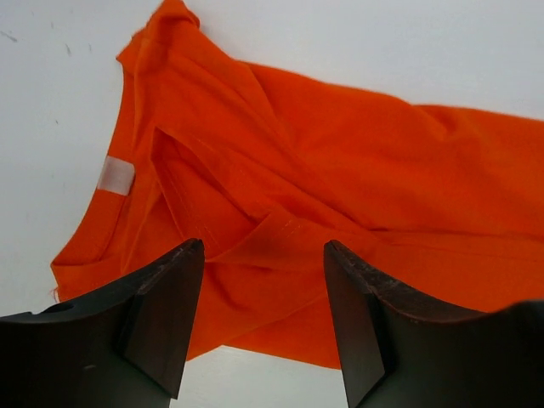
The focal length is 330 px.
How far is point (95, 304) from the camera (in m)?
0.077
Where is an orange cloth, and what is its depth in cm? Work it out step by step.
Pixel: (267, 163)
Edges: (272, 353), (359, 90)
Apparent size = √((359 - 272)² + (353 - 90)²) = 277 px
True size ≈ 21.0 cm
Distance from the camera = focal length · true size / apparent size = 330 · 21.0 / 277 = 25.0 cm
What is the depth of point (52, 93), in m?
0.280
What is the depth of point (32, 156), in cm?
28.0
